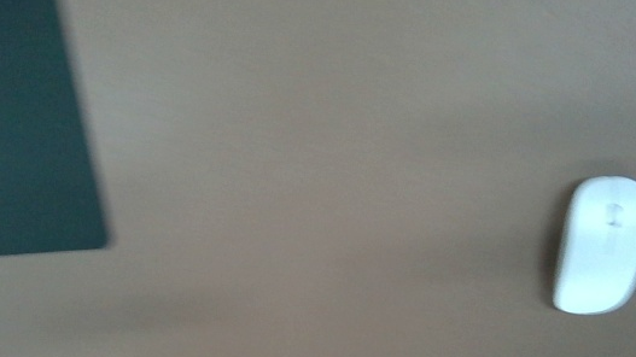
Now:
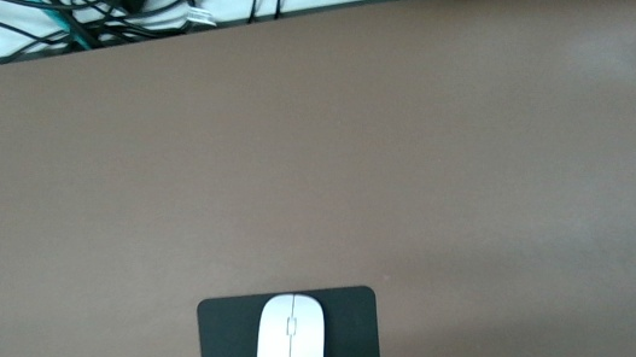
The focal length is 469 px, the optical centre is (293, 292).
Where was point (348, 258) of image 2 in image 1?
out of view
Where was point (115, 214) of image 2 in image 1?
out of view
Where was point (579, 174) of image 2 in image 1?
out of view
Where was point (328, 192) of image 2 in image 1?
out of view
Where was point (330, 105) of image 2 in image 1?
out of view
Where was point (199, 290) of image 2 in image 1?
out of view
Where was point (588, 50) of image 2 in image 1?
out of view
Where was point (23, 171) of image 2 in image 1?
out of view
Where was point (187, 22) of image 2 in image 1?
out of view
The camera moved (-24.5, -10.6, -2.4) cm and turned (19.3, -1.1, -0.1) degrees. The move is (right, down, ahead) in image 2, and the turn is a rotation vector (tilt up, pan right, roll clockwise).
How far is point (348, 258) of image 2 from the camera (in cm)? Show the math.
In image 1: out of view, so can't triangulate
Depth by eye: about 42.1 cm
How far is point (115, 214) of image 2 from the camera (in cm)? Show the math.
In image 1: out of view, so can't triangulate
Depth by eye: about 43.6 cm
